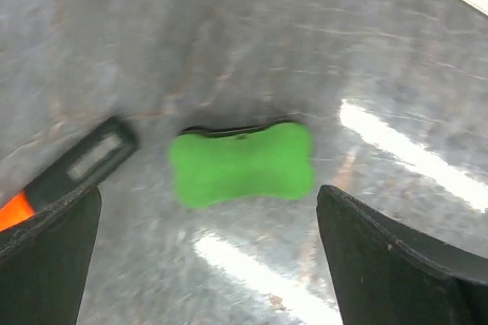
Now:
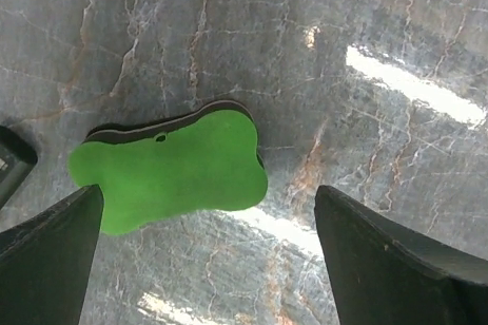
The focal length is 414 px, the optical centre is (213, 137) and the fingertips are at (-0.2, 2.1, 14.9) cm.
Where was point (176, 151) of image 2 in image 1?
[249, 148]
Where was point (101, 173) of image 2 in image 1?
[191, 157]
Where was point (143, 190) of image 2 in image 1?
[219, 175]
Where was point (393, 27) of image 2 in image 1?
[414, 82]
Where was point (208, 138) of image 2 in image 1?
[274, 142]
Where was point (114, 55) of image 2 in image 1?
[211, 77]
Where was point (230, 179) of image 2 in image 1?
[285, 175]
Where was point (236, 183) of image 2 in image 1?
[289, 178]
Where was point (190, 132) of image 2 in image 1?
[263, 135]
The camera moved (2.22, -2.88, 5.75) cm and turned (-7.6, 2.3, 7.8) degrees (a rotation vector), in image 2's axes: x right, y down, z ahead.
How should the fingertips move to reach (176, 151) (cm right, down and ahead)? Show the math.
Match in image 1: (249, 148)
Lens distortion: small
Without the rotation = (249, 148) rotated by (7.6, -2.3, -7.8) degrees = (230, 89)
Parallax in y = 89 − 151 = -62 px
Pixels from centre = 89 − 137 = -48 px
Depth = (focal length × move down − pixels from centre × move ahead) / parallax = (414 × (-2.88) − (-48) × 5.75) / (-62) = (-1192.32 − (-276)) / (-62) = -916.32 / (-62) = 14.8 cm
Right of the camera = (x − centre x) × depth / focal length = (176 − 213) × 14.8 / 414 = -1.3 cm
Down from the camera = (y − centre y) × depth / focal length = (151 − 137) × 14.8 / 414 = 0.5 cm
From the fingertips = (right, down, depth) − fingertips = (-1.3, 0.5, 14.8) − (-0.2, 2.1, 14.9) = (-1.1, -1.6, -0.1) cm
Between the fingers? maybe
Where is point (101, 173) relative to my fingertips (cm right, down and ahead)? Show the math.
Match in image 1: (191, 157)
Lens distortion: small
Without the rotation = (191, 157) rotated by (7.6, -2.3, -7.8) degrees = (173, 106)
Parallax in x = 173 − 101 = 72 px
Pixels from centre = 173 − 213 = -40 px
Depth = (focal length × move right − pixels from centre × move ahead) / parallax = (414 × 2.22 − (-40) × 5.75) / 72 = (919.08 − (-230)) / 72 = 1149.08 / 72 = 16.0 cm
Right of the camera = (x − centre x) × depth / focal length = (101 − 213) × 16.0 / 414 = -4.3 cm
Down from the camera = (y − centre y) × depth / focal length = (173 − 137) × 16.0 / 414 = 1.4 cm
From the fingertips = (right, down, depth) − fingertips = (-4.3, 1.4, 16.0) − (-0.2, 2.1, 14.9) = (-4.1, -0.7, 1.1) cm
Between the fingers? maybe
